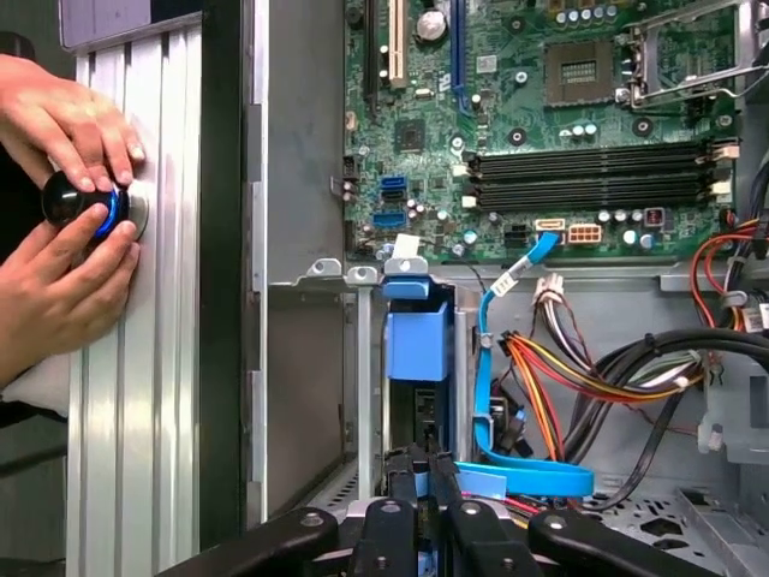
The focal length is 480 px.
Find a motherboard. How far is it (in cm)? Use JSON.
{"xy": [508, 120], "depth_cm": 31.6}
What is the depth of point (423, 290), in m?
0.182
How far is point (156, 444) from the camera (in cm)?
40.9
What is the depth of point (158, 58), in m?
0.414
